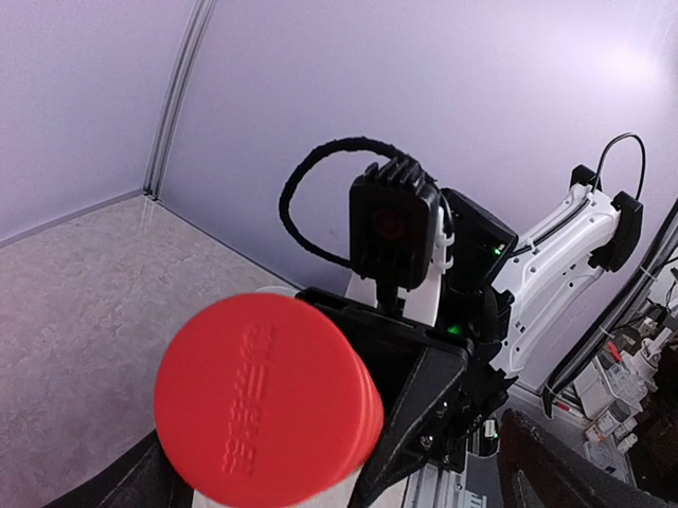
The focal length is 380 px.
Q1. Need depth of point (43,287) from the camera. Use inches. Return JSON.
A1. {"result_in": 16.8}

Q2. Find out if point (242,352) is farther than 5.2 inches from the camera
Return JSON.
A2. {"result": false}

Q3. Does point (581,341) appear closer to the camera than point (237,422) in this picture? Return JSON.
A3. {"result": false}

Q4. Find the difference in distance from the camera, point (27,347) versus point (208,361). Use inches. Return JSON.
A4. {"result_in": 10.6}

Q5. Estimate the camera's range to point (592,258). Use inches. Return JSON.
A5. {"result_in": 14.7}

